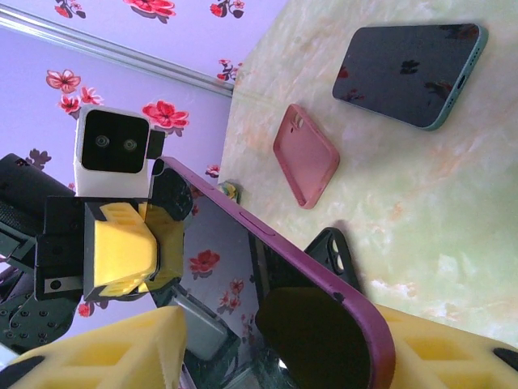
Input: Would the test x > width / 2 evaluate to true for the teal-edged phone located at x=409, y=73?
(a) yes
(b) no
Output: a
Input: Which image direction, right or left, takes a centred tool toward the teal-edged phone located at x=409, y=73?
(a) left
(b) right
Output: b
